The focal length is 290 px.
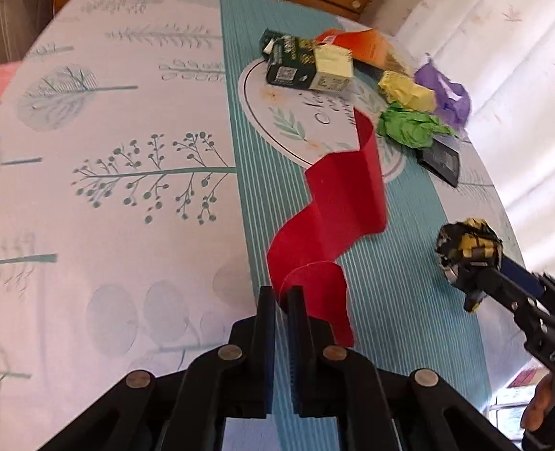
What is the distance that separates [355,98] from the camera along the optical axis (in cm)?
30.0

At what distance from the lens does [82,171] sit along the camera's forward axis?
0.544 feet

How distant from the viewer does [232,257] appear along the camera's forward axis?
6.98 inches

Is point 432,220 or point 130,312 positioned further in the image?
point 432,220

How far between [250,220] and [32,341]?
0.157 m

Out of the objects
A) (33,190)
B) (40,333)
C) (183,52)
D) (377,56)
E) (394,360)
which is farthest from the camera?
(377,56)

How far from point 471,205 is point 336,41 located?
0.268 metres

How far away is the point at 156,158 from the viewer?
18.9 centimetres

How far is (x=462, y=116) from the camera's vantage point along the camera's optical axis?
0.296 m

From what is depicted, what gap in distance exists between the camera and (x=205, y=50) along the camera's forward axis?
0.852 feet

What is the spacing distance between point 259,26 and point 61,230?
325mm

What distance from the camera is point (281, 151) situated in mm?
227

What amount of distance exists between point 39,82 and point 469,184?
0.485 m

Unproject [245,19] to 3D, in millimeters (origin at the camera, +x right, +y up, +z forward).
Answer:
(-40, 264, 315)

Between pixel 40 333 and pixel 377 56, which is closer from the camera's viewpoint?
pixel 40 333

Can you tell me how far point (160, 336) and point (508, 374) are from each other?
0.333 metres

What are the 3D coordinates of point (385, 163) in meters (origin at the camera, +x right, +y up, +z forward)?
(0.103, 0.059, 0.267)

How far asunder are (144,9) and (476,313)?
50.3 cm

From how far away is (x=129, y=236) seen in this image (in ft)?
0.526

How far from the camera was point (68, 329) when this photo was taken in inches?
4.91

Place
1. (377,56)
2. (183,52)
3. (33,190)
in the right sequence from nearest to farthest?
(33,190) → (183,52) → (377,56)

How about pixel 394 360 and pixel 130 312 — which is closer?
pixel 130 312

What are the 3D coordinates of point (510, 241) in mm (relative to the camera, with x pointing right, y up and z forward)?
(313, -22, 307)
